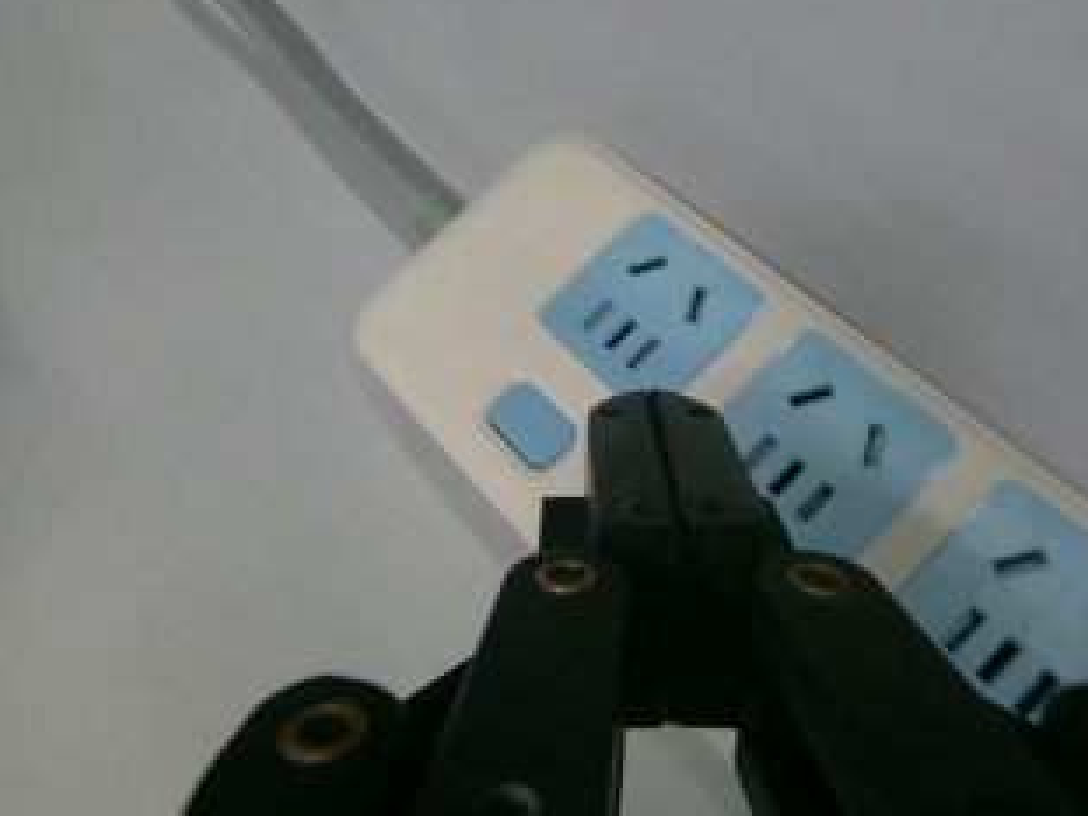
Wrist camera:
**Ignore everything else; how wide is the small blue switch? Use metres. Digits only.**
0.011

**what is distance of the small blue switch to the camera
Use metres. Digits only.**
0.148

